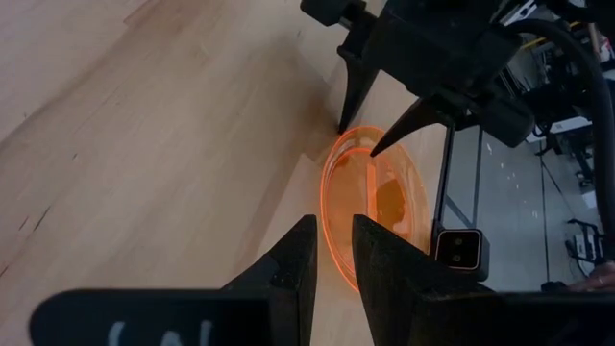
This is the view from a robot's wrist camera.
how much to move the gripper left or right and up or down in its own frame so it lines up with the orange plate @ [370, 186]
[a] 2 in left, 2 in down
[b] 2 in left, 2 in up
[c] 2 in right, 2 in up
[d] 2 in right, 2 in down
d
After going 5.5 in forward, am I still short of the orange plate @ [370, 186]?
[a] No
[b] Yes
b
